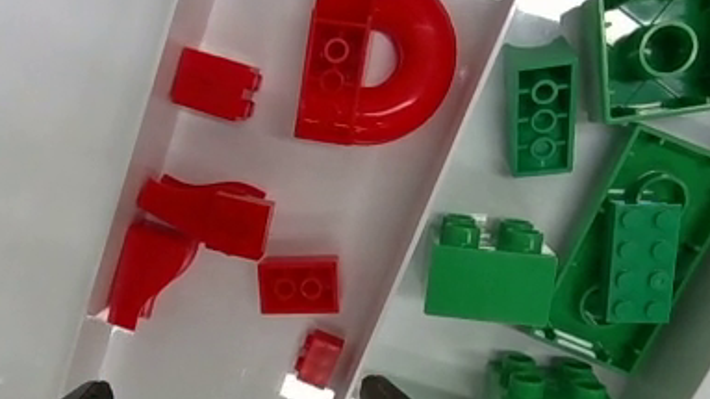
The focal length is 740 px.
For the green lego @ <540, 73> to be centred across the width of the image, it must move to the left.
For horizontal centring in the image, the small green square brick @ <642, 229> has to move to the left.
For the green lego @ <540, 73> versus the small green square brick @ <642, 229> in the camera frame, the vertical direction is up.
